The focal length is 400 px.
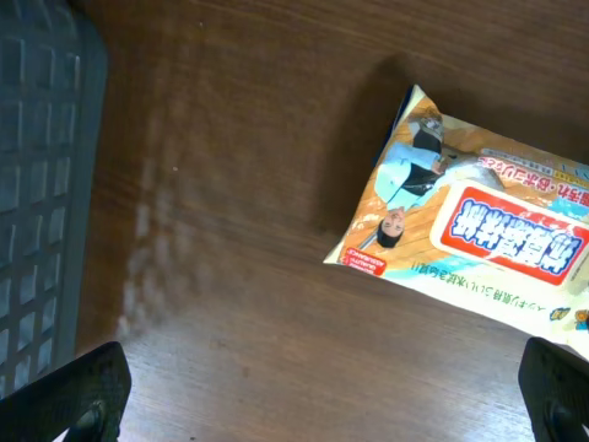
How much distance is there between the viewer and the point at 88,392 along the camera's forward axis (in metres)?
0.08

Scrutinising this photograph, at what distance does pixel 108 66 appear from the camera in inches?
12.42

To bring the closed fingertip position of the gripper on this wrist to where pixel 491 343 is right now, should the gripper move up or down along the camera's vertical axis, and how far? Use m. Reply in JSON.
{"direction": "down", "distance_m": 0.061}

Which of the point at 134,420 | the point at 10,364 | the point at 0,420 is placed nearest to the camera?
the point at 0,420

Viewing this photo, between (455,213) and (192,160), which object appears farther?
(192,160)

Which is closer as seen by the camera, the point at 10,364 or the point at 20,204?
the point at 20,204

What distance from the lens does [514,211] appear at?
23.6 centimetres

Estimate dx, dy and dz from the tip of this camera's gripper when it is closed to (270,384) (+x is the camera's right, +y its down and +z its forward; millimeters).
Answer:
(-27, 108, 252)

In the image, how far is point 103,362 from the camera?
8.8 centimetres

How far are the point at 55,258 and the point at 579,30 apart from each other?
39.1 centimetres

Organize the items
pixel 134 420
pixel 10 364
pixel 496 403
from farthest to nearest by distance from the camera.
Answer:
pixel 134 420 > pixel 496 403 > pixel 10 364

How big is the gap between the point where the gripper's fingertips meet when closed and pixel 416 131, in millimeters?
184

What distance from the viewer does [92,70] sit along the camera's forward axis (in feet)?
0.97

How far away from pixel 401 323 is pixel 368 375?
55 millimetres

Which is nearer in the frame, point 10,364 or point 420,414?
point 10,364

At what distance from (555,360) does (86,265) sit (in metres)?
0.37

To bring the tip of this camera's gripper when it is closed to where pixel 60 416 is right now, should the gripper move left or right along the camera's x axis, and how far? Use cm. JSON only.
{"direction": "left", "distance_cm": 4.9}

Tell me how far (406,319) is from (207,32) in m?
0.26

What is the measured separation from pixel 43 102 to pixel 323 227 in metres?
0.20

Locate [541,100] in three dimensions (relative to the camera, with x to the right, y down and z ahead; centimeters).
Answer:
(16.6, -8.1, 25.2)

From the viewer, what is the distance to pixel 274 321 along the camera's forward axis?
0.33m

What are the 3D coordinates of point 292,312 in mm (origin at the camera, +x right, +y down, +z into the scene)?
(-1, 75, 327)

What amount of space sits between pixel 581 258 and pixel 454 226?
3.26 inches

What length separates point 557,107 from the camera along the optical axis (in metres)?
0.25

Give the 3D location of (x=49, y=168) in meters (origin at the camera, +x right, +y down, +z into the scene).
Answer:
(-0.157, -0.034, 0.269)

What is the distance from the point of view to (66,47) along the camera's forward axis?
257mm

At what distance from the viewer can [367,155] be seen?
0.29m
